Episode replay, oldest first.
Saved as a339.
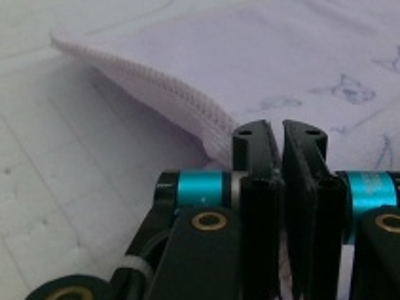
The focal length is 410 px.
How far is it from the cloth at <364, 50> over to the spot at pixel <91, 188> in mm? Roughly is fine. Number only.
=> 166
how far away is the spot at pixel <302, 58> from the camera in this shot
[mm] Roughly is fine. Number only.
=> 215
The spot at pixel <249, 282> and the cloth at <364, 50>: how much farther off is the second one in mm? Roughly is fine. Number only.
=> 142
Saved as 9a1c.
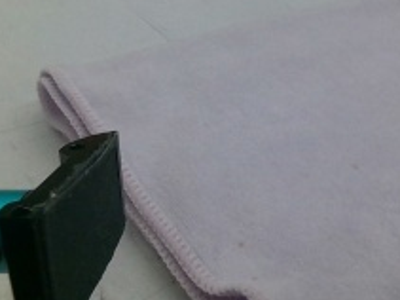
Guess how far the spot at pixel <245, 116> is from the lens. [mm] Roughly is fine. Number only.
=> 227
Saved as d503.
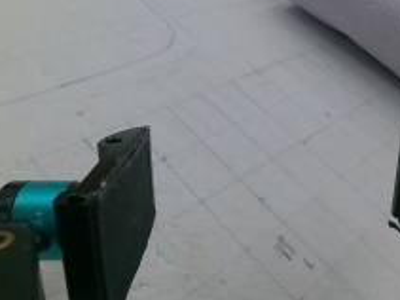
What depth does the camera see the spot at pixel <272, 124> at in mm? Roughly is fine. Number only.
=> 188
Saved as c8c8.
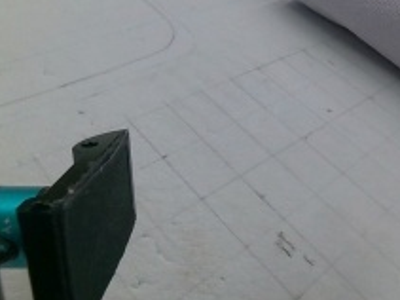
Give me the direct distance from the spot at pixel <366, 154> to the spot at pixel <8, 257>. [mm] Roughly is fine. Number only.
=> 154
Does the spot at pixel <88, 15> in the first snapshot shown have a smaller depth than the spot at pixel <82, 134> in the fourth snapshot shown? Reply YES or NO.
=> NO
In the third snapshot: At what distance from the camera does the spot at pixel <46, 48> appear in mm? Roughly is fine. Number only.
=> 197
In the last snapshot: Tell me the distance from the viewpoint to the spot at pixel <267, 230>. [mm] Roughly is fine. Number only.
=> 147
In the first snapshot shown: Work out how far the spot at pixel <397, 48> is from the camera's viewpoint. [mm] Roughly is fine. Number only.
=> 231
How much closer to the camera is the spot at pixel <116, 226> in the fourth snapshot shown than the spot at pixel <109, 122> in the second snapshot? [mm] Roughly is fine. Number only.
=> 116
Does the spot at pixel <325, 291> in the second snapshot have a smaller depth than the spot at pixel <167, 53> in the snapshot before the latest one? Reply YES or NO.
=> YES
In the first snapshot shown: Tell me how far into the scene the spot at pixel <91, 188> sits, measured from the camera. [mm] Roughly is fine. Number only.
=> 157
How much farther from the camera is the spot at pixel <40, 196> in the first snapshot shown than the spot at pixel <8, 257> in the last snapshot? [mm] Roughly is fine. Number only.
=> 77
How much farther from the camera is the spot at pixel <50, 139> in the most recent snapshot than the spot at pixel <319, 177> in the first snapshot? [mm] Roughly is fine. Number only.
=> 82
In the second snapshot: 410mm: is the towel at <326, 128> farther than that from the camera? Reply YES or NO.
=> NO
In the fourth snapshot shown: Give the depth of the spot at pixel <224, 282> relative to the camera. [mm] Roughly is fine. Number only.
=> 132
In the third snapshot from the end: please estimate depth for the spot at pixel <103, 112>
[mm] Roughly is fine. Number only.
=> 207
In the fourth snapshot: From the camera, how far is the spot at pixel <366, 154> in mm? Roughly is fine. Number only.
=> 182
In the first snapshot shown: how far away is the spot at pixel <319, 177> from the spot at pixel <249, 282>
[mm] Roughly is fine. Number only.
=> 25
